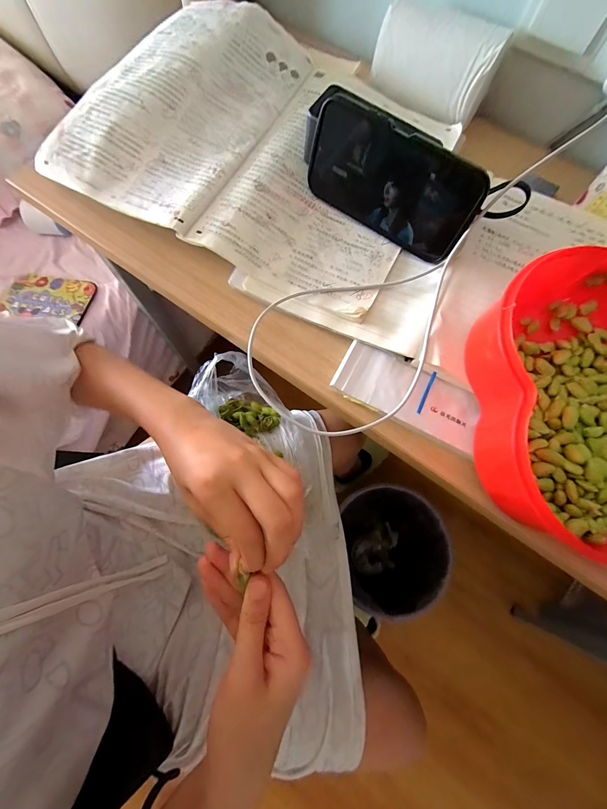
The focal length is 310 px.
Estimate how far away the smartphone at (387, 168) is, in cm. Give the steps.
Edge pixels: (316, 123), (478, 214)
Real size across the view ≈ 17.4 cm
Apparent size = √((478 - 316)² + (214 - 123)²) = 186 px
Depth = focal length × real size / apparent size = 310 × 17.4 / 186 = 29.0 cm
